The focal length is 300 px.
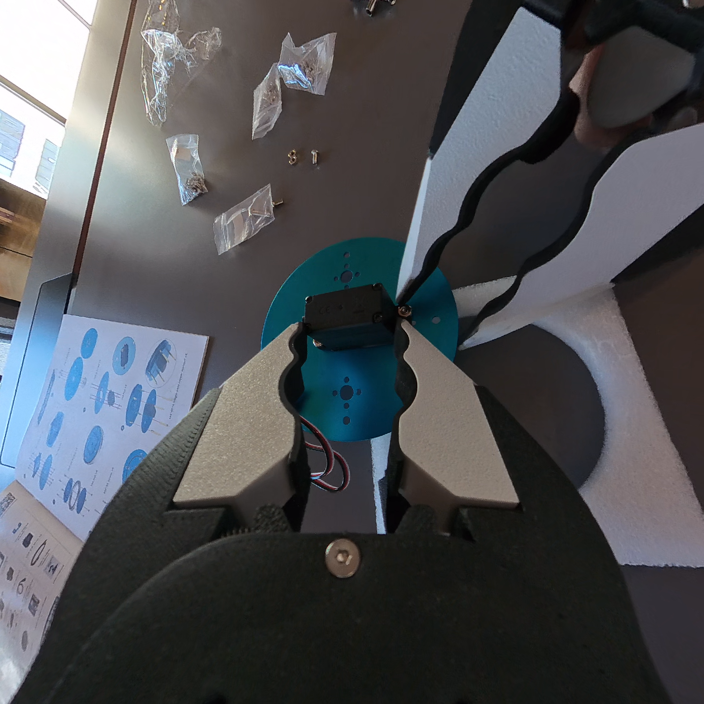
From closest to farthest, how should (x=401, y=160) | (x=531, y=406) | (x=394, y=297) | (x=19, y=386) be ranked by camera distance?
(x=531, y=406) → (x=394, y=297) → (x=401, y=160) → (x=19, y=386)

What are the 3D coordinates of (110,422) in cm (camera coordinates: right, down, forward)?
(-24.1, 7.1, 29.5)

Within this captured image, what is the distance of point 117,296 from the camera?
334 millimetres

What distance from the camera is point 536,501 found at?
0.062m

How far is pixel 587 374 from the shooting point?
133 millimetres

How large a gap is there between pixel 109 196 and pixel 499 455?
53.1cm

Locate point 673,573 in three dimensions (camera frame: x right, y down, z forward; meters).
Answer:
(0.121, 0.083, 0.111)

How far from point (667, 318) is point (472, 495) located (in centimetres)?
13.2

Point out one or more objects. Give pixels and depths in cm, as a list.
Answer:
- blue round plate (358,385): 15.9 cm
- printed sheet (114,400): 29.8 cm
- black servo motor (348,314): 13.7 cm
- small screw (403,311): 15.5 cm

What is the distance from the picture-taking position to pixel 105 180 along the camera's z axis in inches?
16.02

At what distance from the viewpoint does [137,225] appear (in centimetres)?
34.3

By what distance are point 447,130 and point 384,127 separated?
0.137 metres

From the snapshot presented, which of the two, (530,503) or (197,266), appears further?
(197,266)

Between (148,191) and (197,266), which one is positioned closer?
(197,266)

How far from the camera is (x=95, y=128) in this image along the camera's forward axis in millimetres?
458

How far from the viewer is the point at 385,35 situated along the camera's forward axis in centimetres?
22.4

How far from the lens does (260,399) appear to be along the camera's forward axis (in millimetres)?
89

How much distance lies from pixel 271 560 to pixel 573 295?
12.1cm
